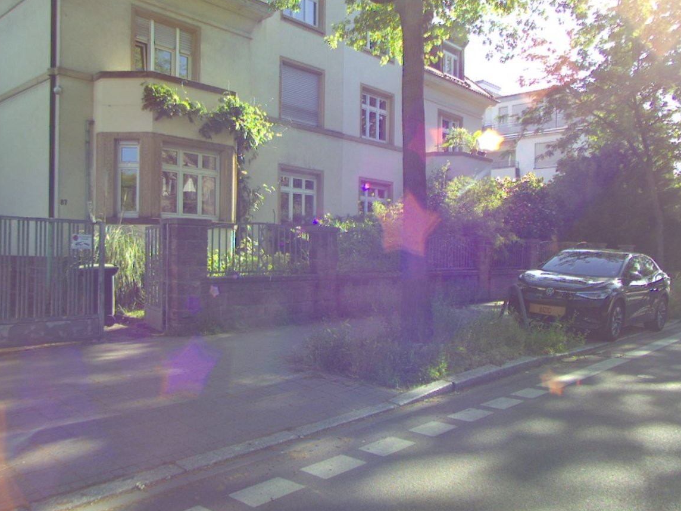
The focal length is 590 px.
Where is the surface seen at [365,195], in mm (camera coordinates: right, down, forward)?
(832, -2086, 21422)

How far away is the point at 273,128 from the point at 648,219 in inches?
767

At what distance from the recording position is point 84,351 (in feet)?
23.7

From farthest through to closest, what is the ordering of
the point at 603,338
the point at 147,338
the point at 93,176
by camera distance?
the point at 93,176, the point at 603,338, the point at 147,338

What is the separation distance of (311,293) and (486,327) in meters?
3.45

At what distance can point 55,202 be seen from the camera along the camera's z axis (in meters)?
12.4

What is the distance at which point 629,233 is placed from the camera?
91.5 ft

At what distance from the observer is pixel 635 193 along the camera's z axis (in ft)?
90.5

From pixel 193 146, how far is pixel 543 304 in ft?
27.7

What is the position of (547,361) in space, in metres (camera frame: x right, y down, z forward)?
(2.91, 1.46, 8.99)

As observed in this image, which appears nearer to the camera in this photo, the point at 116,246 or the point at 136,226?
the point at 116,246

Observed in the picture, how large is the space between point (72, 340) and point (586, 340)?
8.53 m

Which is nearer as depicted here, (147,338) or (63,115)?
(147,338)

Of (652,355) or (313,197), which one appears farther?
(313,197)

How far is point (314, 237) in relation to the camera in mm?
11553

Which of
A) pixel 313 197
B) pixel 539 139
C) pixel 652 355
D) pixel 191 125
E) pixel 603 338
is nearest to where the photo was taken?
pixel 652 355

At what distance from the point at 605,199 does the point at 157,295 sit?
2407 centimetres

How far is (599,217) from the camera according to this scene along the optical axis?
29220 millimetres

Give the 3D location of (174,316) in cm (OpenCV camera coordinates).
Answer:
(-261, 92, 900)

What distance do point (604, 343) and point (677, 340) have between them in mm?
1435

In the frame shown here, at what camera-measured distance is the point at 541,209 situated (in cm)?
2462

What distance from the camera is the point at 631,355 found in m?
9.72

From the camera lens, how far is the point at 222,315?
379 inches
